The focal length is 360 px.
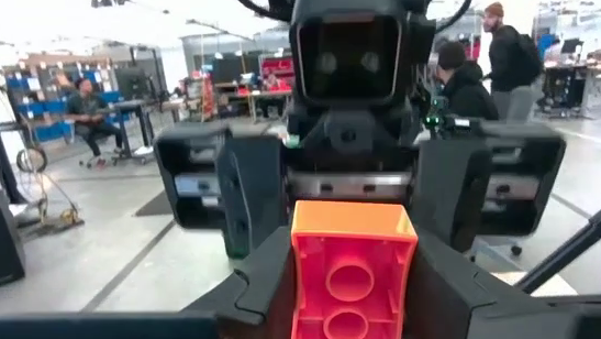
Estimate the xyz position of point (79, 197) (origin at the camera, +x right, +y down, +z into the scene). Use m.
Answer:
(-2.648, 0.339, 4.351)

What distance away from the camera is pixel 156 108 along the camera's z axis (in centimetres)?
585.3

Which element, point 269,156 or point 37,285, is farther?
point 37,285

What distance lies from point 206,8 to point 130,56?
135.5 cm

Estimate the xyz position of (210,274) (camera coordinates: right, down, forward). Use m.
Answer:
(-0.618, 0.723, 2.451)

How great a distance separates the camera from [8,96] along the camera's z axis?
13.353ft

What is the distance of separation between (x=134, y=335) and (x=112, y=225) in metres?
3.89

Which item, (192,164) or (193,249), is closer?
(192,164)

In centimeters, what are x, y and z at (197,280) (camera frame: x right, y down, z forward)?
(-69.6, 74.8, 240.8)

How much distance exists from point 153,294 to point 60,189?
2767 mm

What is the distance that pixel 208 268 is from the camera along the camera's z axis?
255.1 cm

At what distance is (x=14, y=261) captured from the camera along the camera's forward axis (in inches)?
103.37

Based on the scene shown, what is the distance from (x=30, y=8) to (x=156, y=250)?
433.5 centimetres

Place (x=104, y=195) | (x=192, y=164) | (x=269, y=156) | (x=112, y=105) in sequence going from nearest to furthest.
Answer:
(x=269, y=156) < (x=192, y=164) < (x=104, y=195) < (x=112, y=105)

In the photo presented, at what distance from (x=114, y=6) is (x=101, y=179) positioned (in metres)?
2.52

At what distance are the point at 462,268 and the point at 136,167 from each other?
5869mm

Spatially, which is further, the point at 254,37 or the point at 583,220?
the point at 254,37

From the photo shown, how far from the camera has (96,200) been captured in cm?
417.4

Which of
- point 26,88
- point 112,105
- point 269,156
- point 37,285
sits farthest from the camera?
point 112,105

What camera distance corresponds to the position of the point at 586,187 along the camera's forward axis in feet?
10.52

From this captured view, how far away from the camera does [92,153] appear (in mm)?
5924

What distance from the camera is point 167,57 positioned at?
18.373 ft

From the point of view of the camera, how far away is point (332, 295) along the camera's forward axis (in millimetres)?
90
